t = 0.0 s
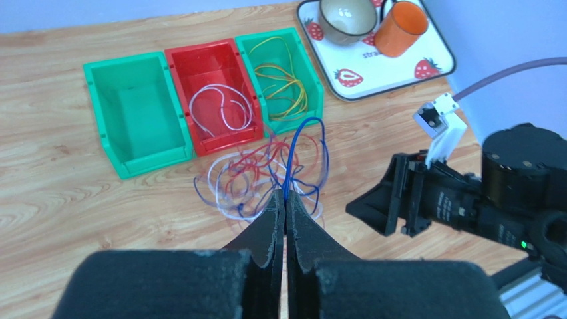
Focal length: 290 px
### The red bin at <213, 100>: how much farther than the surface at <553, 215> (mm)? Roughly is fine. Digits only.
314

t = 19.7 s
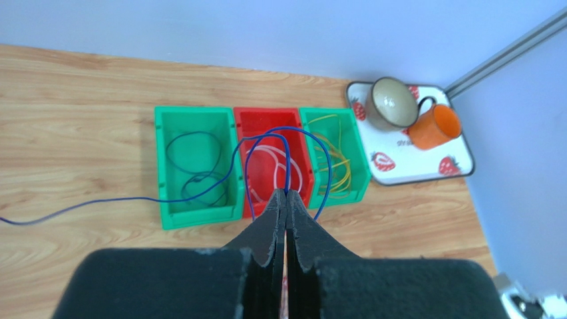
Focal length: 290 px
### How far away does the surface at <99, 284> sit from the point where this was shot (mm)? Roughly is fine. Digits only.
30

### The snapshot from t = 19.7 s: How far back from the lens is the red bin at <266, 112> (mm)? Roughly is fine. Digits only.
501

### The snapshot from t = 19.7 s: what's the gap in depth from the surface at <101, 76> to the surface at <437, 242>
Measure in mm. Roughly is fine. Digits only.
144

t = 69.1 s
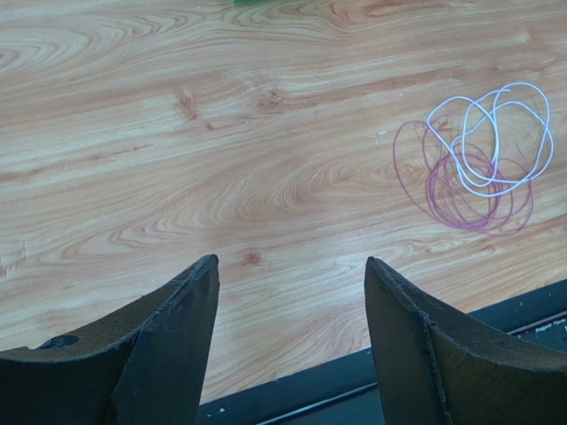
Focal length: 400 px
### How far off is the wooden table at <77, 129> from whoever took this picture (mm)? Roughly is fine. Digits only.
398

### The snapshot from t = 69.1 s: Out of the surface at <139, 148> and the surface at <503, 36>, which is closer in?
surface at <139, 148>

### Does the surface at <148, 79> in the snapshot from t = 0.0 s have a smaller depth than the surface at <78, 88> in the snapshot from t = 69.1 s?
no

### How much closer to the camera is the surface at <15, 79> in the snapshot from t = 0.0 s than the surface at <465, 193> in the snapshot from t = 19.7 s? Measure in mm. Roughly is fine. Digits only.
245

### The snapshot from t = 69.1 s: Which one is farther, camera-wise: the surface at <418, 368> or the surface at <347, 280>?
surface at <347, 280>

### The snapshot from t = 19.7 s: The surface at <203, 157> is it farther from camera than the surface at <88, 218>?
yes

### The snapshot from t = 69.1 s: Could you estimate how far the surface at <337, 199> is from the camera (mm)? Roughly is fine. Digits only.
422

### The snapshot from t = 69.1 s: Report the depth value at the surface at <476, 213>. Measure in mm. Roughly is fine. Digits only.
441

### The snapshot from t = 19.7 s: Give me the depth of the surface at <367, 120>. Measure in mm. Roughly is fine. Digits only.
681

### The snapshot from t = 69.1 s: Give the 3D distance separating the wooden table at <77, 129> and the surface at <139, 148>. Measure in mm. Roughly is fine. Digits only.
62

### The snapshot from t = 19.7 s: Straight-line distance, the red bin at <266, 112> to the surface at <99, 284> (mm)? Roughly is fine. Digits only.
481

